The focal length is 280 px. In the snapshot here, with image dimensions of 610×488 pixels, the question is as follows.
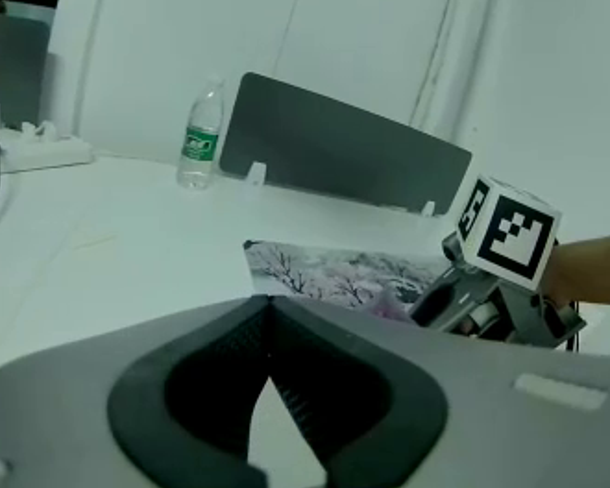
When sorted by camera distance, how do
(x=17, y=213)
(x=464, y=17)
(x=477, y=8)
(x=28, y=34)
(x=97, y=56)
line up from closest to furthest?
(x=17, y=213) → (x=28, y=34) → (x=97, y=56) → (x=464, y=17) → (x=477, y=8)

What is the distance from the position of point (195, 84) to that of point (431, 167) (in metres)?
0.730

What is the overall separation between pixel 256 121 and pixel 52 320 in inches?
20.47

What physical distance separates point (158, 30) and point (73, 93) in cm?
25.5

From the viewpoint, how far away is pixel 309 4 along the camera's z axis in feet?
1.782

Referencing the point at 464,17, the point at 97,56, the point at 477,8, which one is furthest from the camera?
the point at 477,8

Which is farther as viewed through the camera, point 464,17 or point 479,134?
point 479,134

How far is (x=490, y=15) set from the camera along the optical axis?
0.714 meters

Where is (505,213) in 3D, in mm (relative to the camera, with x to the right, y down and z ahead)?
(156, -16, 199)

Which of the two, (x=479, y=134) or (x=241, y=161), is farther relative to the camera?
(x=479, y=134)

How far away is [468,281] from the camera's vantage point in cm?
24.4

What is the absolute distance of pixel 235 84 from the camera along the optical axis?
1.961ft

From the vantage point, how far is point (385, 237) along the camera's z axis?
645mm

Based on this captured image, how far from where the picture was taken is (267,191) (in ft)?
2.113

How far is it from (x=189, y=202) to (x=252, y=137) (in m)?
0.223

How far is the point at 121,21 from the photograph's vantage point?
40.8 centimetres

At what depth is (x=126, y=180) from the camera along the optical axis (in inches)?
17.20

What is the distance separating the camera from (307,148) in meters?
0.644

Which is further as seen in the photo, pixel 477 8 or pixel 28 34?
pixel 477 8

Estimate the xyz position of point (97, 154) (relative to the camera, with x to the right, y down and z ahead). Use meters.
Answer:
(-0.438, -0.168, 0.468)

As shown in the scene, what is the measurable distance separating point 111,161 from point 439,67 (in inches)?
37.82

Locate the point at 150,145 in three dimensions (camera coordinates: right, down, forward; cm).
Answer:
(-39.1, -23.7, 60.5)
